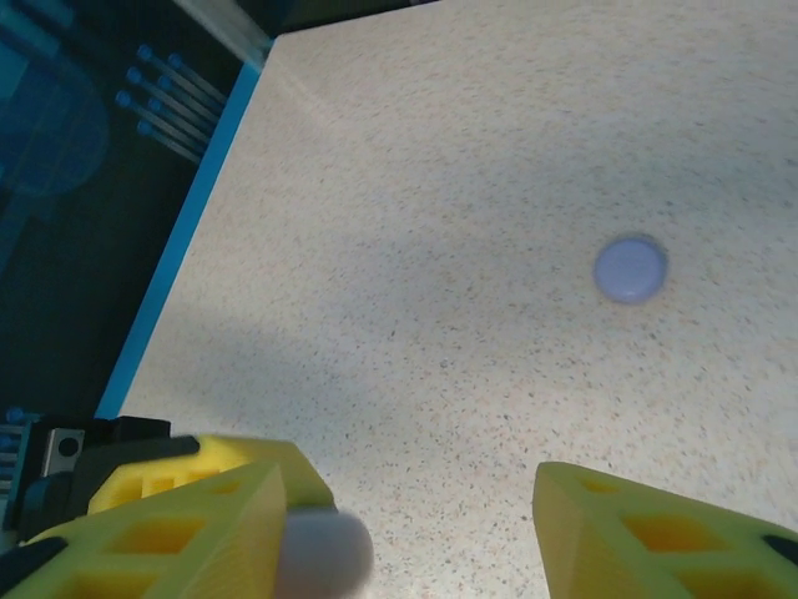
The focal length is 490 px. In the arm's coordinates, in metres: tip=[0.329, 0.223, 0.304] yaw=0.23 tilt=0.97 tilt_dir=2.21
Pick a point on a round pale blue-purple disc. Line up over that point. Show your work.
Round pale blue-purple disc: pixel (630, 268)
Spot straight below the gripper: (626, 501)
Error right in the picture: about 0.032 m
Error up in the picture: about 0.156 m
Picture right, in the arm's axes = (cos(yaw), sin(yaw)) = (cos(0.23), sin(0.23)) = (0.974, 0.228)
Picture up, in the arm's axes = (-sin(yaw), cos(yaw)) = (-0.228, 0.974)
Move = error right * picture right + error up * picture up = 0.032 * (0.974, 0.228) + 0.156 * (-0.228, 0.974) = (-0.004, 0.159) m
New position = tip + move = (0.329, 0.223) + (-0.004, 0.159) = (0.325, 0.382) m
Length of the move = sqrt((-0.004)^2 + 0.159^2) = 0.159 m
Lined up before moving (within 0.02 m)? 0.159 >= 0.02, so no
